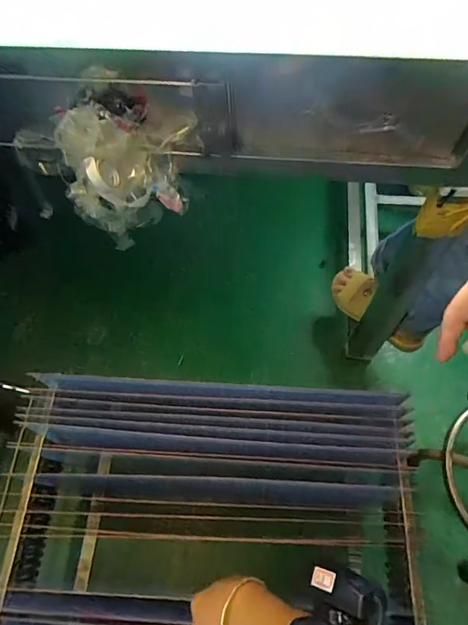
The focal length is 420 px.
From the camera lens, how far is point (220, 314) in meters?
1.097

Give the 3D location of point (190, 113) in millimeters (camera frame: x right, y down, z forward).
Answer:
(-43, -196, 420)

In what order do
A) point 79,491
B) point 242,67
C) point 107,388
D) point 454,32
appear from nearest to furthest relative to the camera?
point 242,67 → point 79,491 → point 107,388 → point 454,32

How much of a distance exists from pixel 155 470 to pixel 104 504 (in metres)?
0.077

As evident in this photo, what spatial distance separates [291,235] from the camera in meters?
1.003

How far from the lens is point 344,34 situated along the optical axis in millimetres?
913

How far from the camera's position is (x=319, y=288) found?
1063mm

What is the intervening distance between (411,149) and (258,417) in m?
0.396

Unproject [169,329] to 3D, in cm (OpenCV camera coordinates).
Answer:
(-16.8, 4.4, 109.9)

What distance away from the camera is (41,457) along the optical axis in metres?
0.598

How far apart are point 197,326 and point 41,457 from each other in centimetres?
56.1

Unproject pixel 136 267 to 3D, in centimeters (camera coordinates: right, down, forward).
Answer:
(-23.6, -10.8, 102.3)

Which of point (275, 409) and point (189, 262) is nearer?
point (275, 409)

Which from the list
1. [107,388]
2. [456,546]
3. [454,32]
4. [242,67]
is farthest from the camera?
[454,32]

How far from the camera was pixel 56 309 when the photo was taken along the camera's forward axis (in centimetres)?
101.8

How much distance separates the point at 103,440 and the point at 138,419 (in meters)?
0.055

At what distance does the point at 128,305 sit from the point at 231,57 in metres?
0.779

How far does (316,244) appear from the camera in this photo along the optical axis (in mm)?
1020

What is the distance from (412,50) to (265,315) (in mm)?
708

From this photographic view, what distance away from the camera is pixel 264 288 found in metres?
1.062

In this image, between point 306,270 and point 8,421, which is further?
point 306,270

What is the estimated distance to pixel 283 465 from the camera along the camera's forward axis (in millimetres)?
588
